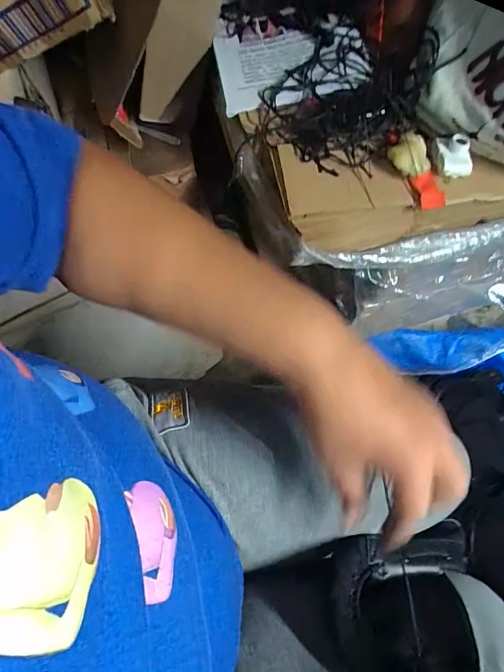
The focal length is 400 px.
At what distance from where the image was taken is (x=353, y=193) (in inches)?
15.06

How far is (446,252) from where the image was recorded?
40.8 centimetres

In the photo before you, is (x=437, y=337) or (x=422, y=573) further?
(x=437, y=337)

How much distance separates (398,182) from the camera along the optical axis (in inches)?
15.07

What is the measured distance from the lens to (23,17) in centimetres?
33.9

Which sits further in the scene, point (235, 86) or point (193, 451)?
point (235, 86)

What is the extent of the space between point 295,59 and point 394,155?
153 millimetres

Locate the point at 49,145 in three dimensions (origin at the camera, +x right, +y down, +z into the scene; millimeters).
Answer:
(-108, -102, 212)

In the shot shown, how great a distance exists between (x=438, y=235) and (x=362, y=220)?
0.09 meters

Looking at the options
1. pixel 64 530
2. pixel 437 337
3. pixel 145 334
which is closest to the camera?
pixel 64 530

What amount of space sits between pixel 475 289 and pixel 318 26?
0.33 m

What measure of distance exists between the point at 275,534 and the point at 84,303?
41.9 centimetres

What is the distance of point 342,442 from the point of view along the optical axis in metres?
0.23

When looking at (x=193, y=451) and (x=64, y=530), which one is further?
(x=193, y=451)

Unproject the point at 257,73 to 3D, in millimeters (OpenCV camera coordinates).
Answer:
(6, -274, 416)

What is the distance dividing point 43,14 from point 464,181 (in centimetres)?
41.3

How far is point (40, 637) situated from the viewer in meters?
0.12

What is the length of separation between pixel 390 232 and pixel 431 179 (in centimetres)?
6.0

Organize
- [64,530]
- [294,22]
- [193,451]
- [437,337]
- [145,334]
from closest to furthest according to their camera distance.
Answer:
[64,530]
[193,451]
[294,22]
[145,334]
[437,337]

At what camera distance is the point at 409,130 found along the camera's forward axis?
390 millimetres

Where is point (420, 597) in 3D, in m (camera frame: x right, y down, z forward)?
(0.127, 0.197, 0.300)

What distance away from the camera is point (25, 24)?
0.34 meters

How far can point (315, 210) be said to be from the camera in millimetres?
379
